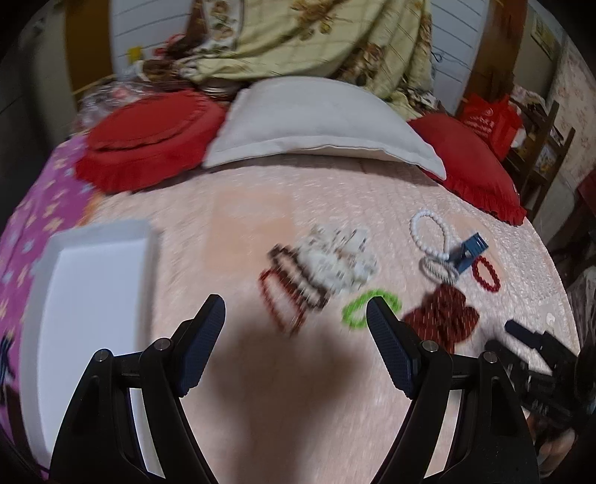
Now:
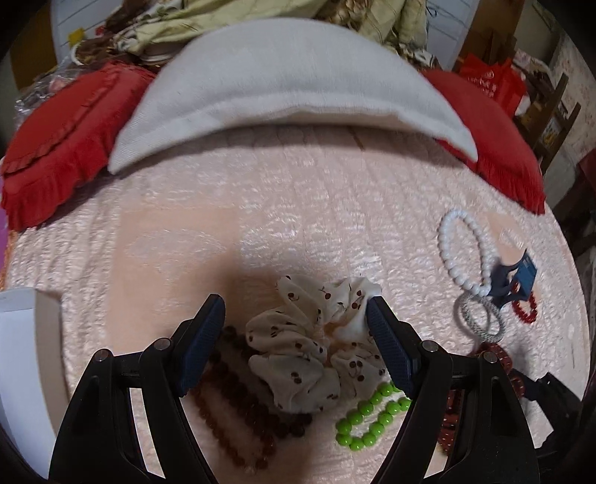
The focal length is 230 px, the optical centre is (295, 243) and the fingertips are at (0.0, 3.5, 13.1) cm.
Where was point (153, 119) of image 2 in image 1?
[241, 140]
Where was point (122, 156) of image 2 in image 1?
[217, 158]
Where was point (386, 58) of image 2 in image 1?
[383, 114]
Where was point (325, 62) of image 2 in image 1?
[344, 117]
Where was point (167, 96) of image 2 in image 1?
[251, 127]
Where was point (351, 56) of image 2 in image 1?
[360, 113]
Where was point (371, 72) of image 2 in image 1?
[372, 124]
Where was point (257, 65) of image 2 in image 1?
[305, 116]
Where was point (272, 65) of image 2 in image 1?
[313, 117]
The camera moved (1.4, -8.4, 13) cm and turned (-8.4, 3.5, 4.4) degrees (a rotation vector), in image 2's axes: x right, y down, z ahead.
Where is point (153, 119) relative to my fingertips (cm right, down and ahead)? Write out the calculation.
In image 1: (241, 140)
Lens distortion: too large to triangulate
Estimated depth: about 16.0 cm
Right of the camera: about -13.2 cm
Down from the camera: about -11.5 cm
Offset = (right, down, depth) - fingertips = (-13.2, -11.5, 16.0) - (0.0, 3.5, 13.1) = (-13.2, -15.0, 2.9) cm
Between the fingers? no
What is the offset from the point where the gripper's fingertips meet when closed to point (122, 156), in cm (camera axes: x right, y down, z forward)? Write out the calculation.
In image 1: (217, 158)
Lens distortion: too large to triangulate
Estimated depth: about 16.4 cm
Right of the camera: about -16.8 cm
Down from the camera: about -8.5 cm
Offset = (right, down, depth) - fingertips = (-16.8, -8.5, 16.4) - (0.0, 3.5, 13.1) = (-16.8, -12.0, 3.3) cm
Between the fingers? no
